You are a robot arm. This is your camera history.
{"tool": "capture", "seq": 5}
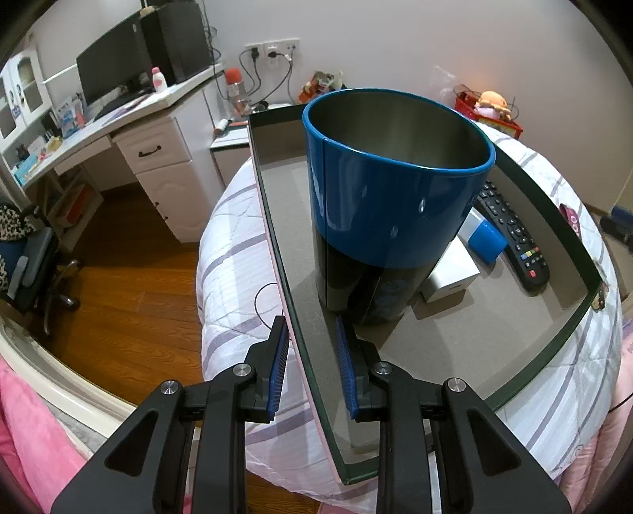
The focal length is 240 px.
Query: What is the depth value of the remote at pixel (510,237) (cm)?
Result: Depth: 15.5 cm.
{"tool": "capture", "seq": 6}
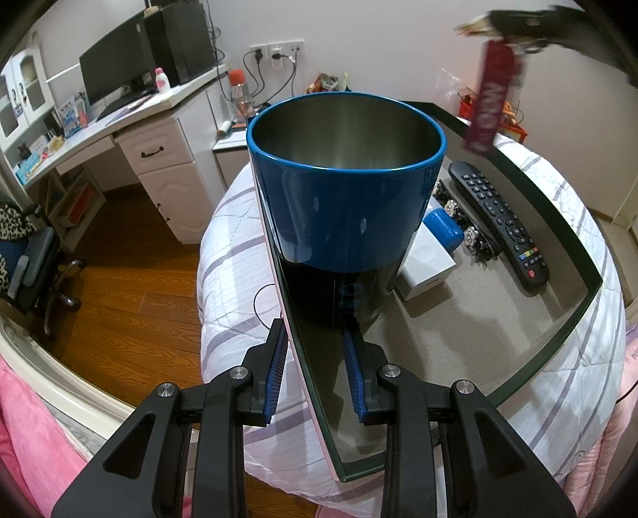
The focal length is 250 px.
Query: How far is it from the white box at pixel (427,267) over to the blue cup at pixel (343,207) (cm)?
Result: approx 10.0 cm
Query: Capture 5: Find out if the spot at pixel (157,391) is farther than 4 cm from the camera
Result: yes
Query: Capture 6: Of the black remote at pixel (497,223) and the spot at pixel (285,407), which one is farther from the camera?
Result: It's the black remote at pixel (497,223).
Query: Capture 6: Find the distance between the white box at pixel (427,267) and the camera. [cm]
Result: It's roughly 13.8 cm from the lens.
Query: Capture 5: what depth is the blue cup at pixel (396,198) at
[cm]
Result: It's roughly 5.8 cm from the lens.
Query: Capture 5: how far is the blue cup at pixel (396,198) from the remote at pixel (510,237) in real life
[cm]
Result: I get 17.8 cm.
